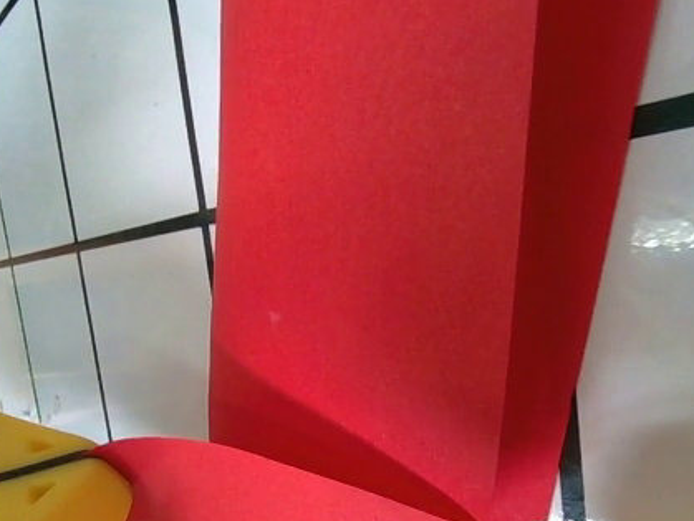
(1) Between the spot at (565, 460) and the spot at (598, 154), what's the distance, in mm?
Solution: approx 46 millimeters
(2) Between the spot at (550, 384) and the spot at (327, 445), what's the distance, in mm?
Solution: approx 52 millimeters
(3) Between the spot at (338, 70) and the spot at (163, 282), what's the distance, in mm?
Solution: approx 101 millimeters
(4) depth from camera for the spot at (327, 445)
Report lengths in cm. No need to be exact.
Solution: It's roughly 13 centimeters from the lens.
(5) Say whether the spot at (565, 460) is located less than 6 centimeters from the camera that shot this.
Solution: No.
